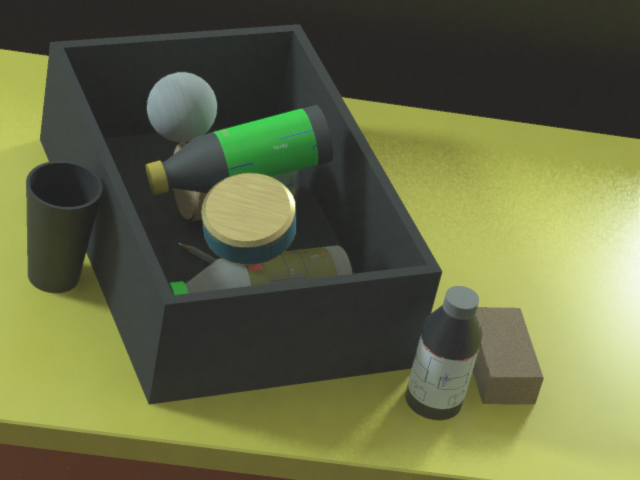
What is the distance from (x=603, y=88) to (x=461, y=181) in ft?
0.994

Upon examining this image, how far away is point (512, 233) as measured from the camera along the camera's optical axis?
2.172 meters

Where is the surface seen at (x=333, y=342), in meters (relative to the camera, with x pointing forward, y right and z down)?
(1.931, 0.012, 0.092)

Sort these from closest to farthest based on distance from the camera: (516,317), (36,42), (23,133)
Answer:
(516,317), (23,133), (36,42)

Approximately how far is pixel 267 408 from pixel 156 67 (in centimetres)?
40.3

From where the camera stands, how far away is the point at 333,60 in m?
2.421

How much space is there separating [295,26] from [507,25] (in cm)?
31.8

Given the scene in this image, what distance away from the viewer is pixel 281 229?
193.6 centimetres

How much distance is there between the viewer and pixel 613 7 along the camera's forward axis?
7.785 feet

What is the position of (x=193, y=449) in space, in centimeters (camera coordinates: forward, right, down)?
(187.7, -11.0, 18.3)

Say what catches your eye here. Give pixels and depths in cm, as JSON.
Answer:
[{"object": "box", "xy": [506, 358], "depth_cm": 197.3}, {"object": "ball", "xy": [181, 107], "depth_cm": 202.9}]

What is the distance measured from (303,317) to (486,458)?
20.8 cm

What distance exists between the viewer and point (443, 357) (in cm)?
189.8

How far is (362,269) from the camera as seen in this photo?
2064mm

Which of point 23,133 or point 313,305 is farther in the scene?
point 23,133

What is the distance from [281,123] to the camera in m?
2.009

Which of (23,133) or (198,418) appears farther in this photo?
(23,133)

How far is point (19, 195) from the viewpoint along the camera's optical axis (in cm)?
208.8
